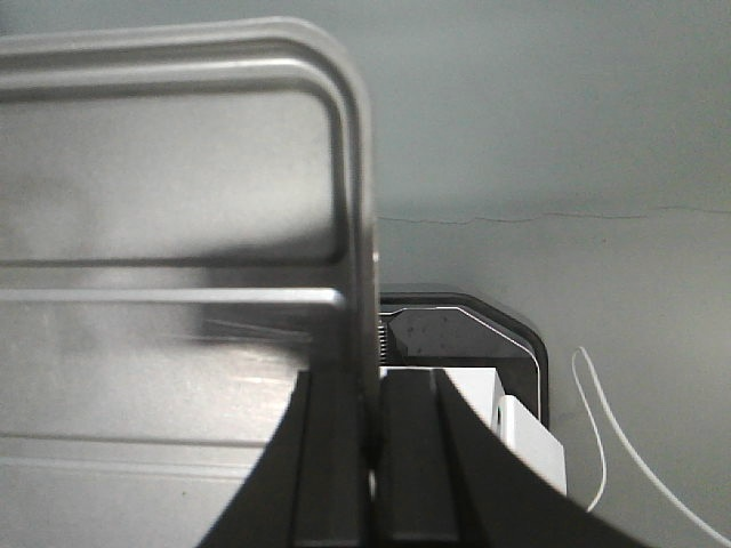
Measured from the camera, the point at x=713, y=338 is 963 millimetres away.
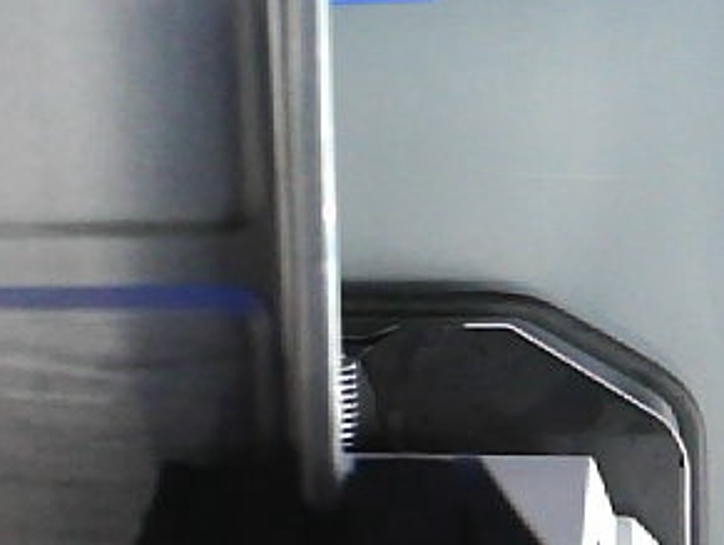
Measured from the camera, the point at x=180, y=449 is 123 millimetres away.
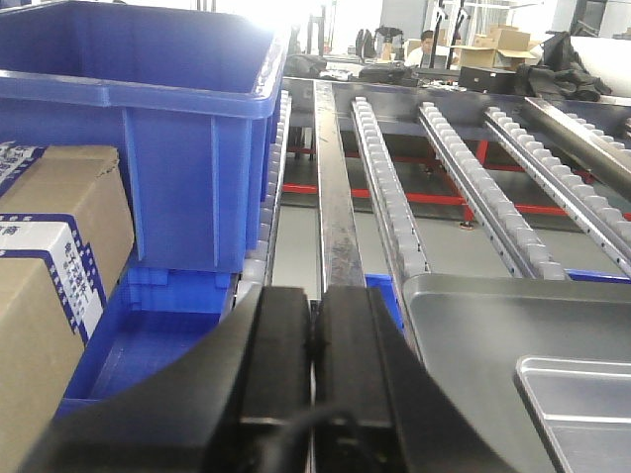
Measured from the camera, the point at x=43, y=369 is 294 millimetres away.
